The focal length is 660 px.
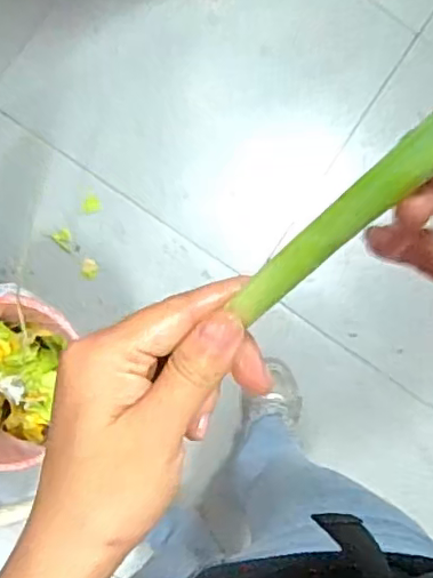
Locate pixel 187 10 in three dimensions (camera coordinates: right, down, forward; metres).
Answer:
(-0.055, -0.523, 1.342)

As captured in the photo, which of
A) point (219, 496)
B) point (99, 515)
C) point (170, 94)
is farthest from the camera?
point (170, 94)

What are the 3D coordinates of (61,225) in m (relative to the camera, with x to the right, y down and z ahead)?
(-0.287, -0.112, 1.243)

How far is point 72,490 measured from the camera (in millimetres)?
220

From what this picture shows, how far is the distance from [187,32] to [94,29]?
7.10 inches

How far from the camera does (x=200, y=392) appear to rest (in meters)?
0.232

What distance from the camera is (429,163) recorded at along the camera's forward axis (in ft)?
0.670

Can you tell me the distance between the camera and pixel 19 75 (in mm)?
1302

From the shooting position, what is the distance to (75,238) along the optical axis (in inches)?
49.00

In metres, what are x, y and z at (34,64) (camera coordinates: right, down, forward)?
(-0.344, -0.417, 1.312)

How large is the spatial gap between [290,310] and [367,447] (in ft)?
0.996

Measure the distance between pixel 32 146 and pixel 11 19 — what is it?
270 mm

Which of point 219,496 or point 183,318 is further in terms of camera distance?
point 219,496

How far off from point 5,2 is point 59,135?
0.989 ft

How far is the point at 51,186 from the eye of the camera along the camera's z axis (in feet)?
4.096

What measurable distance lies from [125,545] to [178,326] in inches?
3.13

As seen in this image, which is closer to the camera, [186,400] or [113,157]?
[186,400]

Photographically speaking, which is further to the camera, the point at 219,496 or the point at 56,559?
the point at 219,496

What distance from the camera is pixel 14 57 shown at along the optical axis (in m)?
1.310

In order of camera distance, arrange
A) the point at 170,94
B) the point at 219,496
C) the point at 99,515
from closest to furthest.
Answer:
the point at 99,515, the point at 219,496, the point at 170,94

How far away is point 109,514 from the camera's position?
0.219m

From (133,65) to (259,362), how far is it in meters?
1.163

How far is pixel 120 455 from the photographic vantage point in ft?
0.716
